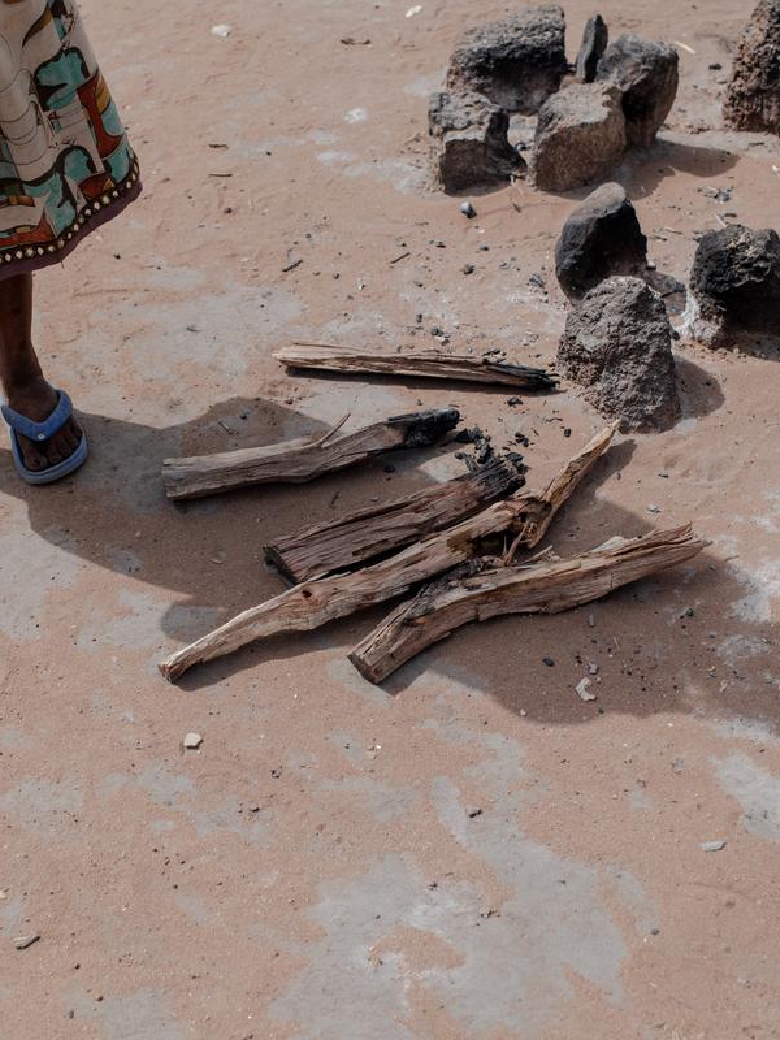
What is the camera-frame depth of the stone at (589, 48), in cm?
543.0
